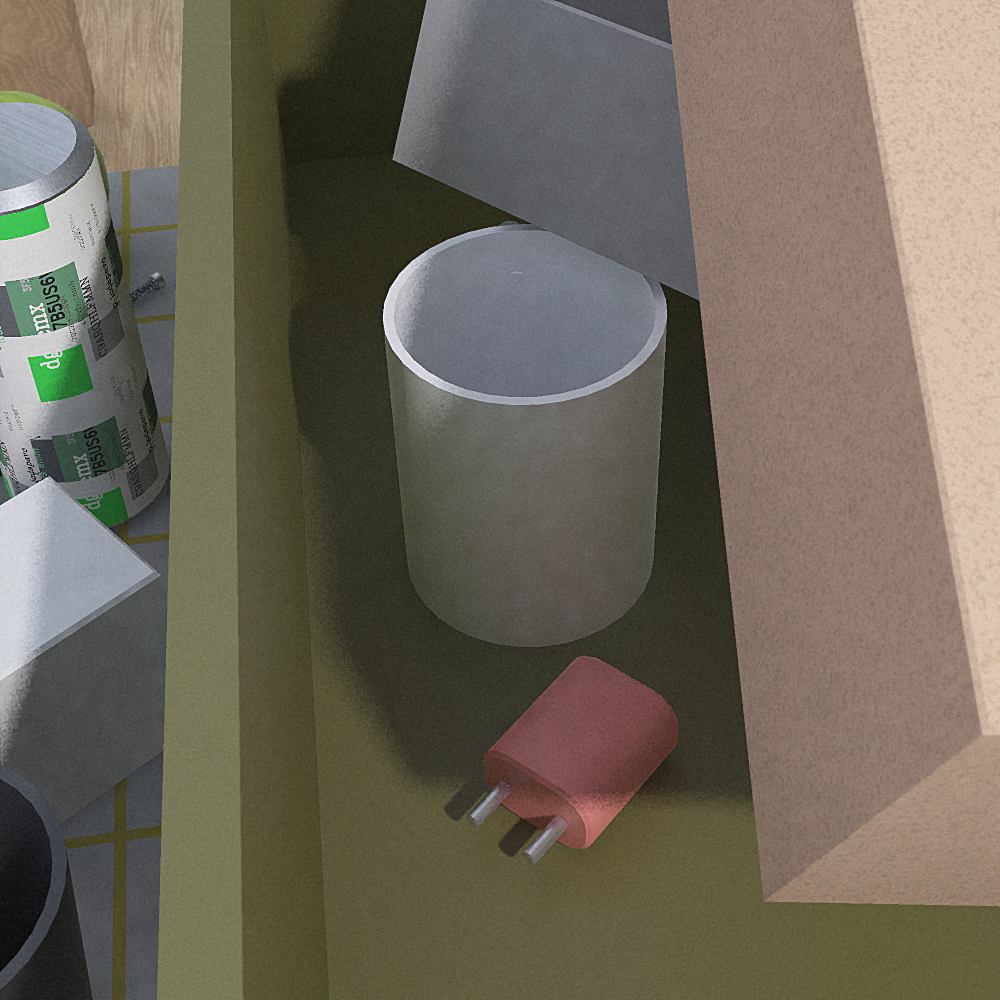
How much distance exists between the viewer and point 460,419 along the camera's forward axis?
443mm

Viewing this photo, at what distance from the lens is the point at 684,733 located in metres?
0.480

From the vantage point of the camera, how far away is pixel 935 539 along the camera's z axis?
231 mm

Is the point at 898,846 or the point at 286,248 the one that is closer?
the point at 898,846

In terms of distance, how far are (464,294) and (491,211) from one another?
0.171m

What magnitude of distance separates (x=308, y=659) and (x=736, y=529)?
20.5cm

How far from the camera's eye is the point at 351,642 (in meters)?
0.507

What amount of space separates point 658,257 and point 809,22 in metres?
0.165

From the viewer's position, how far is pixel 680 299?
618 millimetres

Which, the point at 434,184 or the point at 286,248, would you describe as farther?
the point at 434,184

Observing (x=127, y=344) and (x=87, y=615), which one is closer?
(x=87, y=615)

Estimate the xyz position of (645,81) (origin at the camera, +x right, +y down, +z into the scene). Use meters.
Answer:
(0.039, -0.112, 0.446)

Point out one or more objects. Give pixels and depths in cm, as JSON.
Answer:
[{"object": "charger", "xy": [578, 755], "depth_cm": 44.6}, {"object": "can", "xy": [69, 327], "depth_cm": 48.5}]

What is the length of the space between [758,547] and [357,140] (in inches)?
16.75

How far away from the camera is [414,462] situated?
47.2 cm

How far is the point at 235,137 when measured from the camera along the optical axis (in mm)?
414

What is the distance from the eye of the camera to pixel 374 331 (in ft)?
2.001

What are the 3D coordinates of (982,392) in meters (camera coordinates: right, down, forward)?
(0.069, -0.015, 0.240)
